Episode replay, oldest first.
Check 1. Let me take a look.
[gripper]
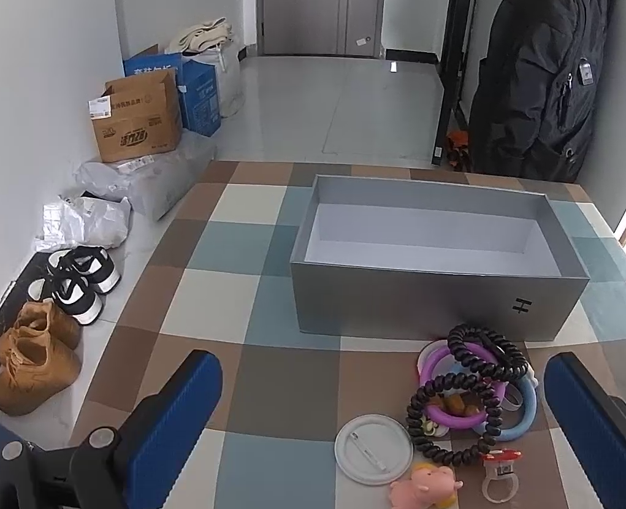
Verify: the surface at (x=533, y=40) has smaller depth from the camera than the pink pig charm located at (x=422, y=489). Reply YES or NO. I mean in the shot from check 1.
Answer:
NO
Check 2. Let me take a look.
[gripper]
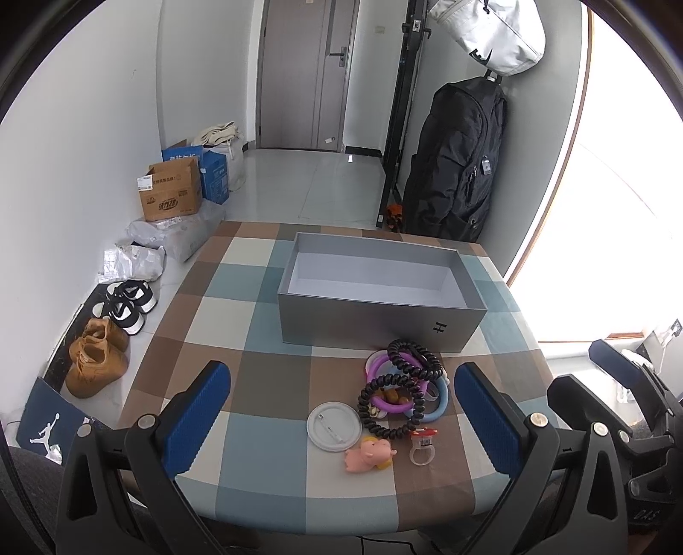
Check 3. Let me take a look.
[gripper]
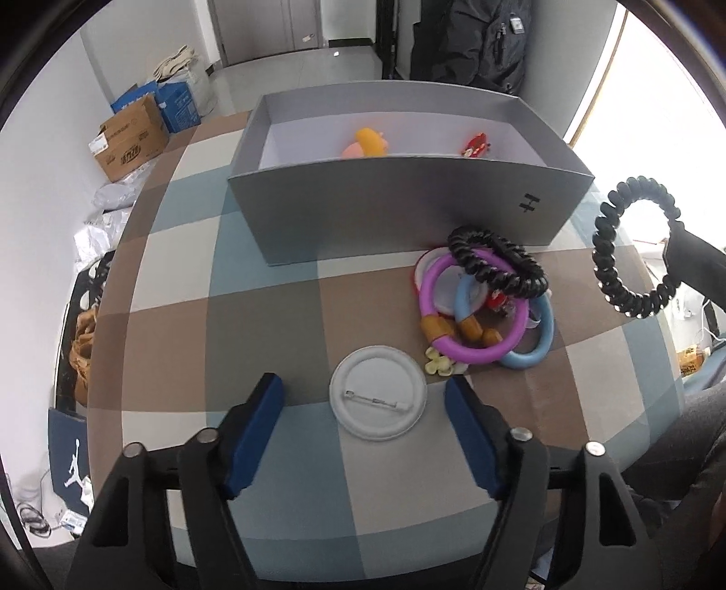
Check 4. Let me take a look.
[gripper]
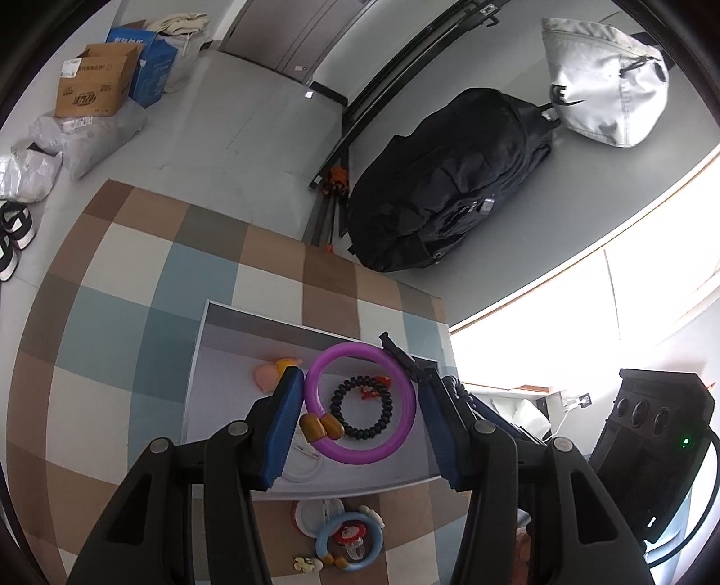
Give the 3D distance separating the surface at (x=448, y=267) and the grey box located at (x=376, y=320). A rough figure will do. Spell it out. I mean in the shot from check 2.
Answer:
one hundred thirty-four millimetres
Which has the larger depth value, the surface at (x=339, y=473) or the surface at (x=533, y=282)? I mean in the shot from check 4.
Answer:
the surface at (x=533, y=282)
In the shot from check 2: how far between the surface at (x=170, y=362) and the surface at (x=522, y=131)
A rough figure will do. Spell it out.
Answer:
six hundred eighty-two millimetres
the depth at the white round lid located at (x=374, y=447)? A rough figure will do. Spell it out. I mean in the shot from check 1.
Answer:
one hundred eighty-five millimetres
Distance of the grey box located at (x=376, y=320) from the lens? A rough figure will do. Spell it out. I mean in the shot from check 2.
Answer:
two hundred sixteen millimetres
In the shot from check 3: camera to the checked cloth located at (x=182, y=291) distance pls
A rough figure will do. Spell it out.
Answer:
one hundred forty millimetres
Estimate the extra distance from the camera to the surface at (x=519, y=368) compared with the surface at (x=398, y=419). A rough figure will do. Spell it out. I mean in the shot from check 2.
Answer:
forty millimetres
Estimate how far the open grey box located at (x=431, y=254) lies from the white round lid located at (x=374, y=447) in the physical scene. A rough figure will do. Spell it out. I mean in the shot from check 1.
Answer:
one hundred sixty-five millimetres
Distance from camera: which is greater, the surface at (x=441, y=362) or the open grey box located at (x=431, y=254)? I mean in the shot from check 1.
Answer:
the open grey box located at (x=431, y=254)
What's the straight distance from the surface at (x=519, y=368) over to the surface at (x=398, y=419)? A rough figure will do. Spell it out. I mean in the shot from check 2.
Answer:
one hundred fifty-seven millimetres
